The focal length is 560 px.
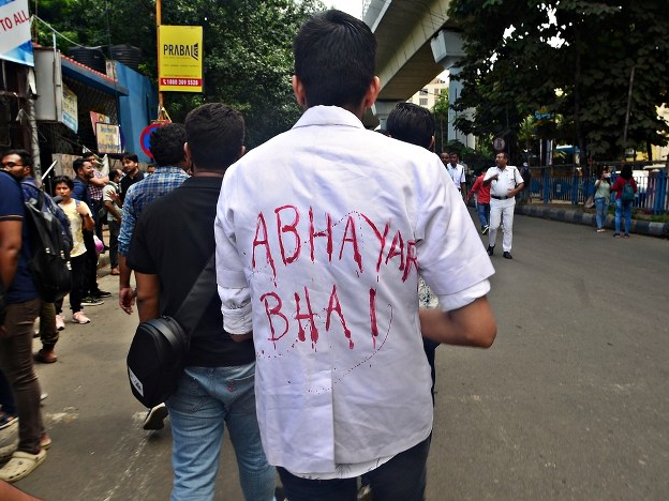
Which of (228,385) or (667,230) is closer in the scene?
(228,385)

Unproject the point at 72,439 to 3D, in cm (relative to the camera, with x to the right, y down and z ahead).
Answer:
(-148, 107, 322)

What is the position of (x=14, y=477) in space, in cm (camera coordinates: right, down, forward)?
(-155, 111, 278)

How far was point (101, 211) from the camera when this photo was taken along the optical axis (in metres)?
7.90

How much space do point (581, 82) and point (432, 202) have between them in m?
16.9

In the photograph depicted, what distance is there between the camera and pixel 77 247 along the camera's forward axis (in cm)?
559

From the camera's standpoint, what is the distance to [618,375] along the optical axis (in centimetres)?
377

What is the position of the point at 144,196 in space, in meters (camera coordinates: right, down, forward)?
(-0.97, -0.28, 2.88)

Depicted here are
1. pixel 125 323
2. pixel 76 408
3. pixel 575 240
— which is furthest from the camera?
pixel 575 240

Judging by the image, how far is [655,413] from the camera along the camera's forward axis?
10.4 feet

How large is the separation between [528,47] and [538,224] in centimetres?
507

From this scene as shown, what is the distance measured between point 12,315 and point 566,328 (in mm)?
4209

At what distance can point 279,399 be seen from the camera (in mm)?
1223

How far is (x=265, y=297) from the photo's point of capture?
1238 millimetres

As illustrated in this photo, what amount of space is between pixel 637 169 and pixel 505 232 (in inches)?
340

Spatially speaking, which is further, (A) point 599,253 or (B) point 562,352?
(A) point 599,253

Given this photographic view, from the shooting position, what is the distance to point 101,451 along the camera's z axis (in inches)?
121

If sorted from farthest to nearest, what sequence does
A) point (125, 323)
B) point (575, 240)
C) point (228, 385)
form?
point (575, 240) > point (125, 323) > point (228, 385)

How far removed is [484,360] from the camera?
4.18 metres

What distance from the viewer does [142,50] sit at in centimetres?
1940

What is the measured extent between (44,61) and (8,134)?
2.02 meters

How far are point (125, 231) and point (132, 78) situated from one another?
15407mm

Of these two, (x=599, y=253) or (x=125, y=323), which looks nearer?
(x=125, y=323)
